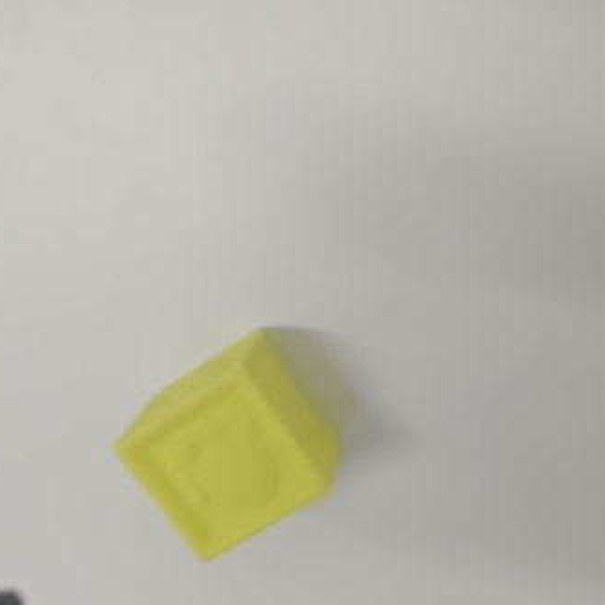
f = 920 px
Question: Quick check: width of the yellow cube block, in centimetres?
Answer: 6.6 cm

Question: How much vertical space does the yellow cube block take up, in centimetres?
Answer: 4.9 cm

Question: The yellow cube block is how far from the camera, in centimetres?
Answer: 31.3 cm

